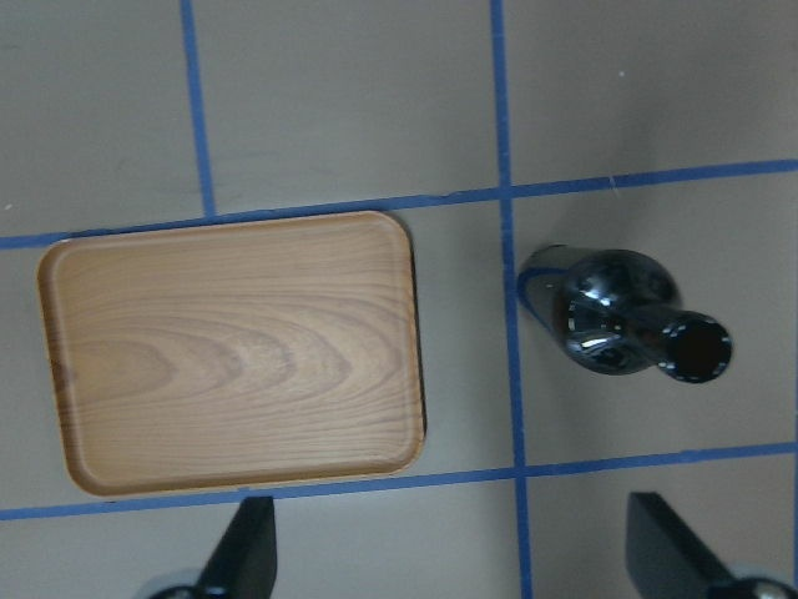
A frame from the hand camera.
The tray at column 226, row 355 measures 12.3 inches across.
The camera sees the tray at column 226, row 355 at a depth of 19.4 inches.
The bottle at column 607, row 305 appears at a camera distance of 12.1 inches.
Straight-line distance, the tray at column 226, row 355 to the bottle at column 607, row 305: 12.6 inches.
